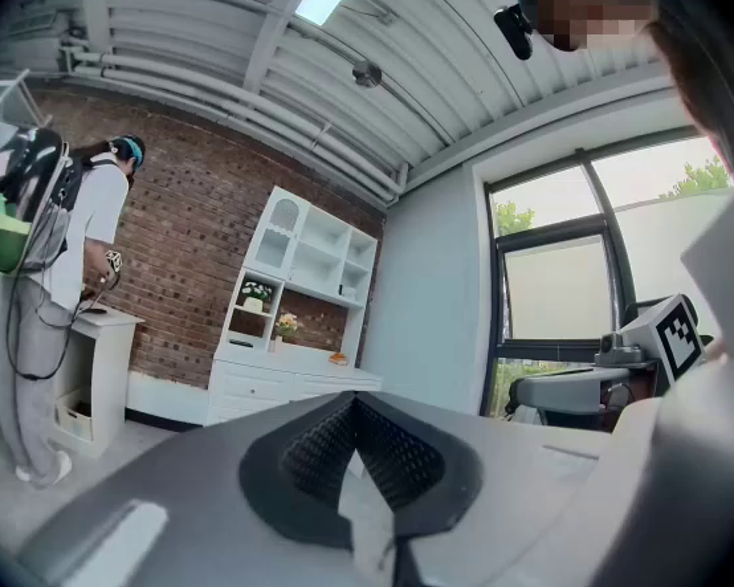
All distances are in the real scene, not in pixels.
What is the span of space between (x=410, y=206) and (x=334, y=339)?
1.663m

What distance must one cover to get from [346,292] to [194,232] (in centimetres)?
129.9

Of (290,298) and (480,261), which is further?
(290,298)

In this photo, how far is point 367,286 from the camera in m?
1.726

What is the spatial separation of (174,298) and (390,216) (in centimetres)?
231.5

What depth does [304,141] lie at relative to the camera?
1.482 metres

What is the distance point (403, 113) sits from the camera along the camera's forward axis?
1.473 metres

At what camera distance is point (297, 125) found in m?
1.312

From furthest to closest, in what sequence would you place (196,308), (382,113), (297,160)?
(297,160)
(382,113)
(196,308)

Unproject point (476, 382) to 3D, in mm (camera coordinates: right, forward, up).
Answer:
(717, 1163, -575)

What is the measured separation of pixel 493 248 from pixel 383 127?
1529 mm

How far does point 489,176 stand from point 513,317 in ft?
4.433

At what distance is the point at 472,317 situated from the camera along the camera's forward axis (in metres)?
1.280

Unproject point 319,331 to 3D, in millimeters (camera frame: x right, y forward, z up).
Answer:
(-421, 1747, -347)

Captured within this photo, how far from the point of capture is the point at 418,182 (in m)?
2.030

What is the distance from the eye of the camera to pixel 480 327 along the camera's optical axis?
4.037 feet

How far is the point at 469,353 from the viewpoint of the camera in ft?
3.997

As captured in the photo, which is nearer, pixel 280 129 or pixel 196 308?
pixel 196 308

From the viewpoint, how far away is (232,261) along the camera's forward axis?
133.4 cm

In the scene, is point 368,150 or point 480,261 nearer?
point 480,261

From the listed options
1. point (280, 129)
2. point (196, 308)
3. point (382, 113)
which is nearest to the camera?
point (196, 308)

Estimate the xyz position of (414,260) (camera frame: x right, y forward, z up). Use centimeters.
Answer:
(44.5, 186.2, 31.4)

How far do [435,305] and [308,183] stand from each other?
5.415 feet
